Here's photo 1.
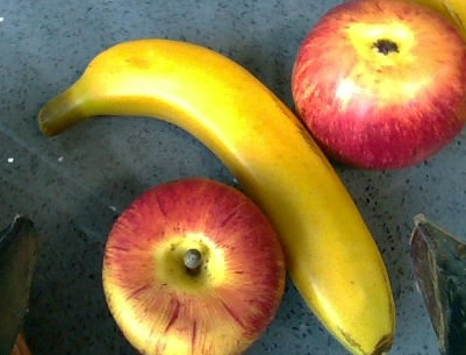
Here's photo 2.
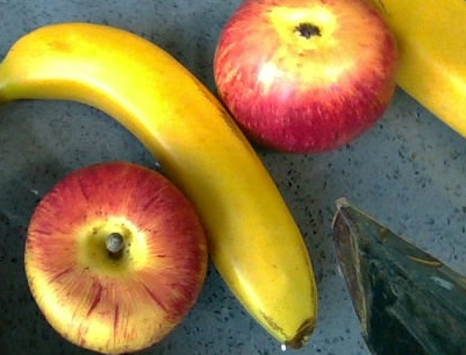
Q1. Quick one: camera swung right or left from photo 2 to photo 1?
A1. left

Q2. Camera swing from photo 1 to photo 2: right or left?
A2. right

